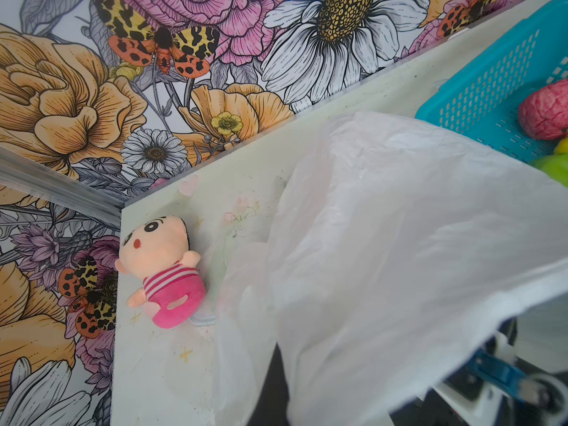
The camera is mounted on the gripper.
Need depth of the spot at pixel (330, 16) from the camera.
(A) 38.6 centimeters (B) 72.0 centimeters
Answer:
A
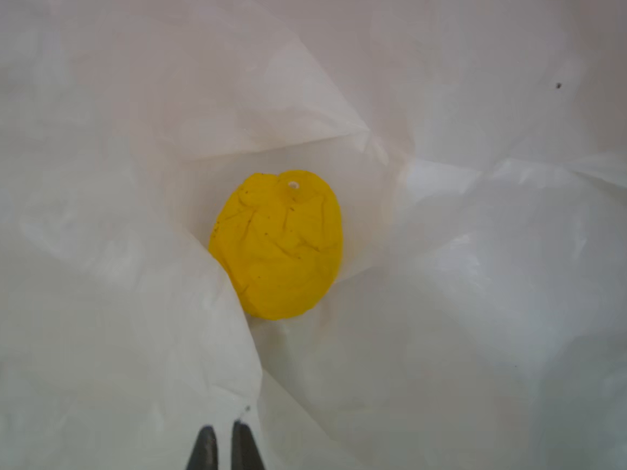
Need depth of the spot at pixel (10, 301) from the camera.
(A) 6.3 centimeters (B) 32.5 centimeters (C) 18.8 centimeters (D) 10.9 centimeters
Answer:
C
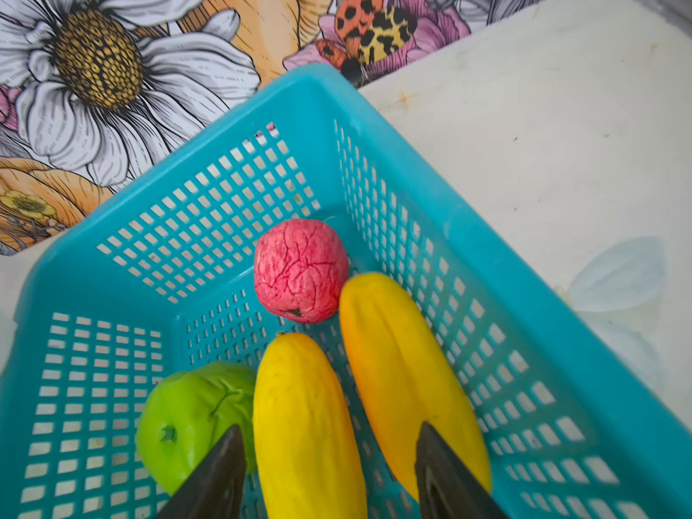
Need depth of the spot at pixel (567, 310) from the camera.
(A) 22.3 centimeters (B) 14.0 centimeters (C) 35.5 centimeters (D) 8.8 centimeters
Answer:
D
